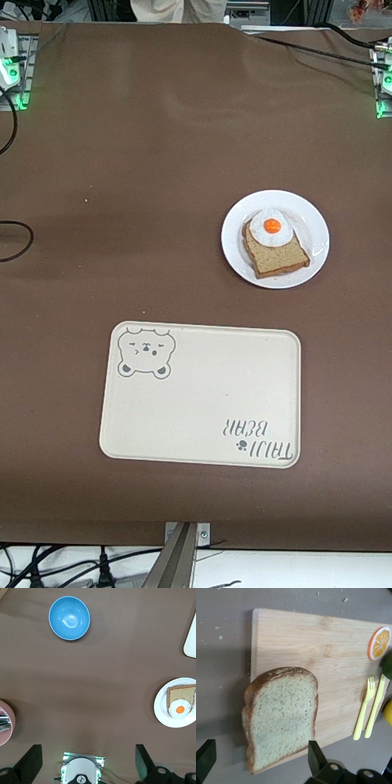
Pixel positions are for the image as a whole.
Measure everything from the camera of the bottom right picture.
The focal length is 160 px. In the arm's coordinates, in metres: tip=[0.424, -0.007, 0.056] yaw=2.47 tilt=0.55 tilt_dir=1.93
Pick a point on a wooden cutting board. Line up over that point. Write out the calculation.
Wooden cutting board: pixel (325, 649)
Where the gripper would land: (252, 729)
Gap right in the image: about 0.121 m
Gap up in the image: about 0.081 m
Image right, in the arm's axes = (cos(yaw), sin(yaw)) = (cos(2.47), sin(2.47)) = (-0.783, 0.622)
Image up, in the arm's axes = (-sin(yaw), cos(yaw)) = (-0.622, -0.783)
Move = gap right * image right + gap up * image up = 0.121 * (-0.783, 0.622) + 0.081 * (-0.622, -0.783) = (-0.145, 0.012) m
Target = tip + move = (0.424, -0.007) + (-0.145, 0.012) = (0.279, 0.005) m
Distance to move = sqrt((-0.145)^2 + 0.012^2) = 0.145 m
Already lined up (within 0.02 m)? 0.145 >= 0.02, so no
